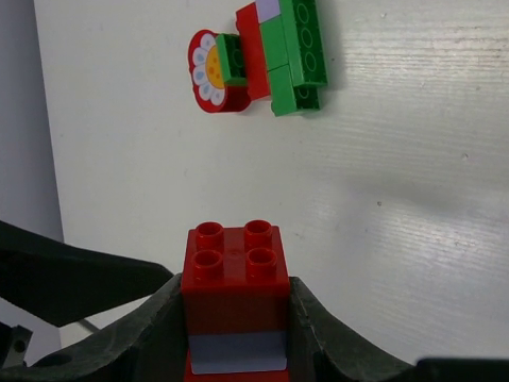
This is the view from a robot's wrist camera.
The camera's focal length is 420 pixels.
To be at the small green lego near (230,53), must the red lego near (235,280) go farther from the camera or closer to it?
farther
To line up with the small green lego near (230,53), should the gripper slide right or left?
left
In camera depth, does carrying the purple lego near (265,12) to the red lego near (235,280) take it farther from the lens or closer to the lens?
closer
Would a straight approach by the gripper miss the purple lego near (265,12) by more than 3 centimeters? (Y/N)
N
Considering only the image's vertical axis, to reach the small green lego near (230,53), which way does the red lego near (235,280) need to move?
up
